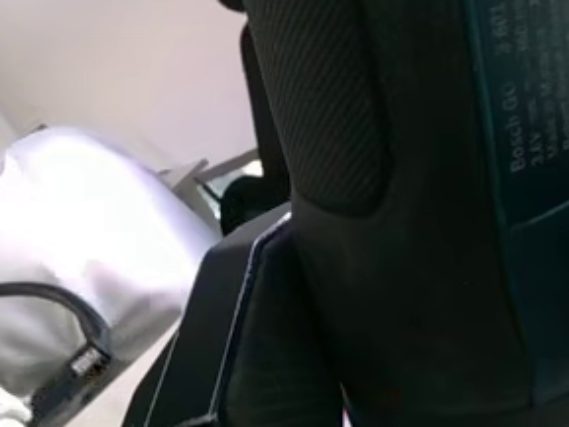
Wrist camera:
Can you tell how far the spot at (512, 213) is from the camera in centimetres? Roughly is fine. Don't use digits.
Six centimetres
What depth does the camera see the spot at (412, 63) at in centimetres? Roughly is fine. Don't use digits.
Six centimetres
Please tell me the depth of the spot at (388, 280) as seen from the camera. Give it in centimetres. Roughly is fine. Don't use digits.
Seven centimetres
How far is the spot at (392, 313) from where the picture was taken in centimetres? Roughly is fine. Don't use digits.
Seven centimetres
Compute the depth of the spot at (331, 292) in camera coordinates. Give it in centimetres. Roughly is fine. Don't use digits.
Eight centimetres
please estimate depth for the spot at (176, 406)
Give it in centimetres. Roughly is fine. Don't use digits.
Seven centimetres
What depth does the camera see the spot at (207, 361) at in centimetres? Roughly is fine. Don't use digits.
Seven centimetres
